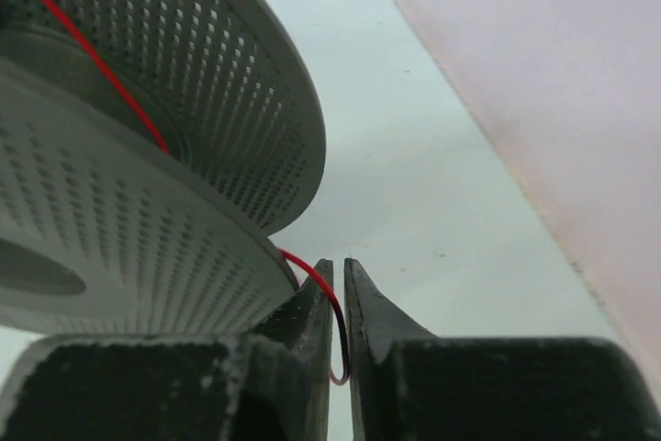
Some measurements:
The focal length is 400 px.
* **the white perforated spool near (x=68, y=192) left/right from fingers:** Left by 6cm
